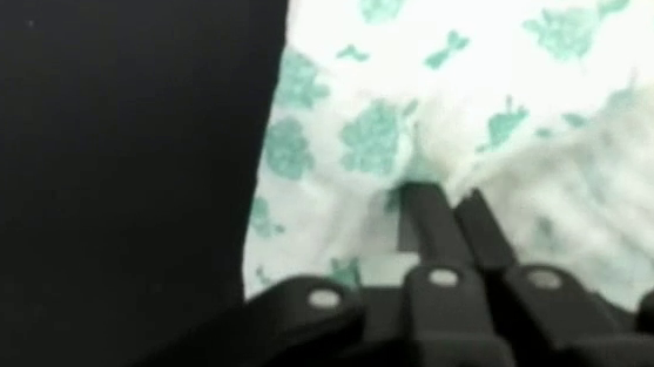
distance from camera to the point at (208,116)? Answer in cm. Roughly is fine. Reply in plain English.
The photo places the point at (208,116) at a depth of 19 centimetres.

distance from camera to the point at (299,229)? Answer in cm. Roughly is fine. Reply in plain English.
Judging by eye, the point at (299,229) is 18 centimetres from the camera.

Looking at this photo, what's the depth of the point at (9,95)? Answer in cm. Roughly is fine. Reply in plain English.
In camera coordinates, the point at (9,95) has a depth of 18 centimetres.

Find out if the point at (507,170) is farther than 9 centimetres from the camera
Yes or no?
Yes.

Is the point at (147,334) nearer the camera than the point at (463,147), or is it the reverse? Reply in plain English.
Comparing the point at (147,334) with the point at (463,147), the nearer to the camera is the point at (463,147).

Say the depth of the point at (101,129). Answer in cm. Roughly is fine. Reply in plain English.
The depth at the point at (101,129) is 19 centimetres.

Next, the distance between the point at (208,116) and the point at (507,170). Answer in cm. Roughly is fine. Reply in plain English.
The actual distance between the point at (208,116) and the point at (507,170) is close to 6 centimetres.

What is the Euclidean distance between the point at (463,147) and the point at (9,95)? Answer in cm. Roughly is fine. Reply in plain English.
The 3D distance between the point at (463,147) and the point at (9,95) comes to 10 centimetres.

